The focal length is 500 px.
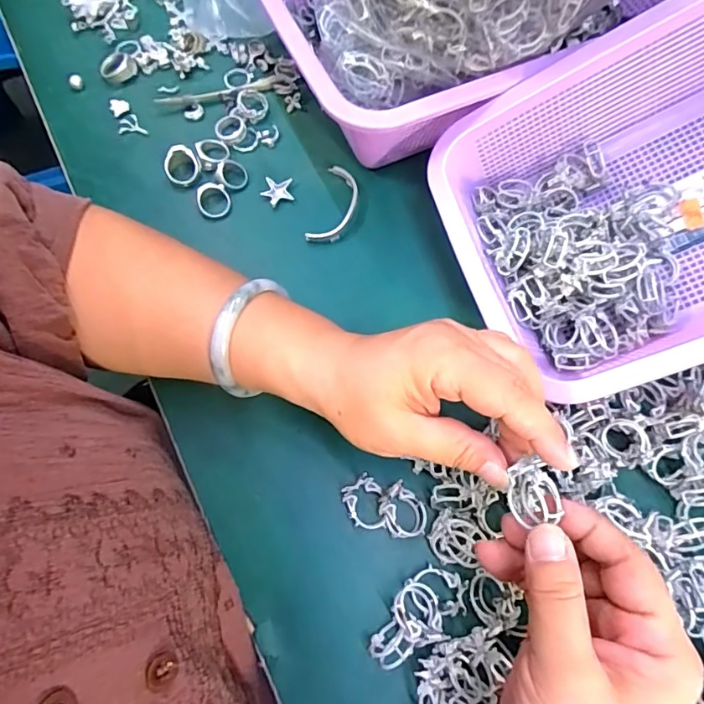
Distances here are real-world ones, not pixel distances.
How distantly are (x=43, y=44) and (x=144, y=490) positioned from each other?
0.389 meters

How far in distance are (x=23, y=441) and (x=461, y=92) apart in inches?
11.65

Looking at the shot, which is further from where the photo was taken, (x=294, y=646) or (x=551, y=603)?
(x=294, y=646)

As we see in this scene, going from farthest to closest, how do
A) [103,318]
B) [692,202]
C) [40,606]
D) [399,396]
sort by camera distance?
[692,202], [103,318], [399,396], [40,606]

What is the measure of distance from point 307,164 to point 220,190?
6.8 cm

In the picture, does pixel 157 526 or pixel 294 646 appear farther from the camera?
pixel 294 646

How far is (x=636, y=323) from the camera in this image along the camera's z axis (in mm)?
297

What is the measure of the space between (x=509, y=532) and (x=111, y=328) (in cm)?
23.0

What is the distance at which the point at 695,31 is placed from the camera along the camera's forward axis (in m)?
0.293

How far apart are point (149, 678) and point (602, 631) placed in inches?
6.98

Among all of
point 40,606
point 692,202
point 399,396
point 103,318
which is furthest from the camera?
point 692,202

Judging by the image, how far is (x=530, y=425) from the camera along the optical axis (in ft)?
0.669

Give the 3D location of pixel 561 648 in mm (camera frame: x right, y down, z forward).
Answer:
(77, 109, 179)

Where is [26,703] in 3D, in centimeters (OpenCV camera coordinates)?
(-10.6, 11.5, 16.1)

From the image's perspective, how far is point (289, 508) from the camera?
298 mm

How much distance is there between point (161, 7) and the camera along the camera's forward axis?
0.427 m

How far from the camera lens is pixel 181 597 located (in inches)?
8.54

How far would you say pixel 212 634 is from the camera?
233 mm

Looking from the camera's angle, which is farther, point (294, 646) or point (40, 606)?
point (294, 646)

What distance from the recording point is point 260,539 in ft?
0.954

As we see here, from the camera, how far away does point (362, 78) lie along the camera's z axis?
1.088 ft

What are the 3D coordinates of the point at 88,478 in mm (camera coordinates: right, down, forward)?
(-110, 53, 207)
